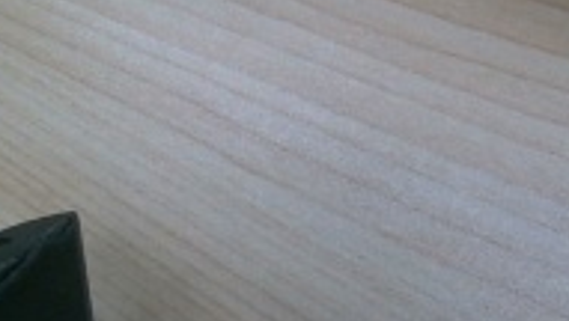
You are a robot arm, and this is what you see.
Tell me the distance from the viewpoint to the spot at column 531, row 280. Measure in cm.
Its depth is about 10 centimeters.
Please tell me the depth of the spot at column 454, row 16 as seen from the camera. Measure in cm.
The spot at column 454, row 16 sits about 13 centimeters away.
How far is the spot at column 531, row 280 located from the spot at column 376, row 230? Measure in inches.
Approximately 1 inch.
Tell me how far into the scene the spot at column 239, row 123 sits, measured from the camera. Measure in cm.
Depth: 12 centimeters.
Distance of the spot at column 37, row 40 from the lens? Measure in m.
0.13 meters, roughly.
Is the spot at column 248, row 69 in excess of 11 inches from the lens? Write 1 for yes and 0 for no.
0
